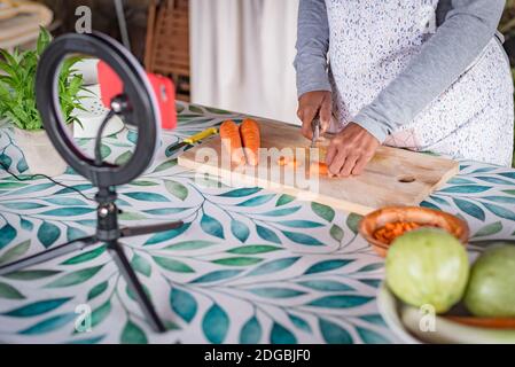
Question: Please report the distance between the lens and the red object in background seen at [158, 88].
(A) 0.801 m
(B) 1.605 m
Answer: (B)

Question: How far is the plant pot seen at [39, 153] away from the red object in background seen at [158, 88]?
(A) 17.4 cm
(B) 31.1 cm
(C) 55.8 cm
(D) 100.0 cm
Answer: (C)

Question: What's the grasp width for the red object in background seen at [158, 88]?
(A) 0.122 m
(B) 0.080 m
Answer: (B)

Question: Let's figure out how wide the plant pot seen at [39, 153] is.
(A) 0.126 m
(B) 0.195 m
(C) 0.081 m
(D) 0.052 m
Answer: (A)

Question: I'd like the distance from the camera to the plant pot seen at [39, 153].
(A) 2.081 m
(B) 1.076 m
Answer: (A)

